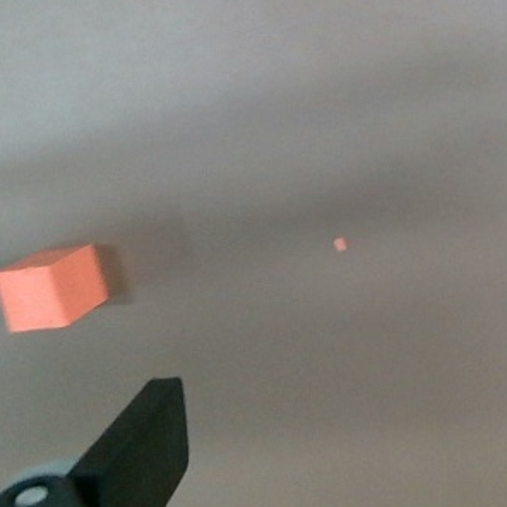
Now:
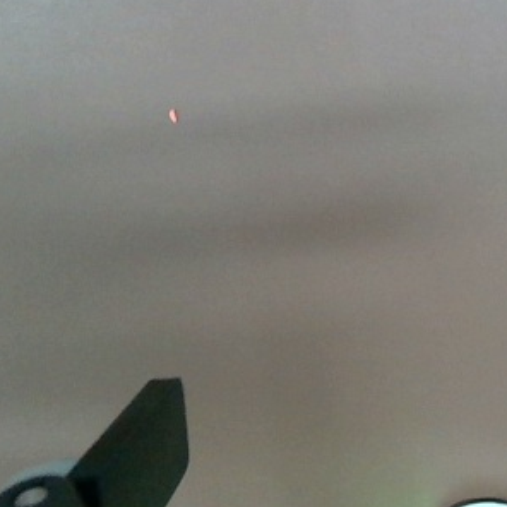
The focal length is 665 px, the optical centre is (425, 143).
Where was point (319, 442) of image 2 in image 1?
out of view
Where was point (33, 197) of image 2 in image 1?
[196, 339]
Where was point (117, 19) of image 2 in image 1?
[269, 151]
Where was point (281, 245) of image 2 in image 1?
[465, 382]
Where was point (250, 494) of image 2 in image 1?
out of view
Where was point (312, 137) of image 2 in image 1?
[493, 265]
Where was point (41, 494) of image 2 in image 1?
on the gripper
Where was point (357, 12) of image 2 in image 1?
out of view
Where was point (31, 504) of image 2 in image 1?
on the gripper
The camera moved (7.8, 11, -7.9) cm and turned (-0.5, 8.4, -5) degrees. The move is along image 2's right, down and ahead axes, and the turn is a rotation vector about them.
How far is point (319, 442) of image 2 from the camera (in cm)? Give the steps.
Match in image 1: out of view, so can't triangulate
Depth: about 74.9 cm
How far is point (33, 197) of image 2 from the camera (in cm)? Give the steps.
Match in image 1: (196, 339)
Lens distortion: small
With the camera's turn undone = (196, 339) rotated by (0.5, -8.4, 5) degrees = (64, 319)
Disparity in y = 319 - 197 = 122 px
Pixels from centre = 319 - 143 = 176 px
Depth = (focal length * move down - pixels from centre * move ahead) / disparity = (665 * 11 - 176 * (-7.9)) / 122 = (7315 - (-1390.4)) / 122 = 8705.4 / 122 = 71.4 cm
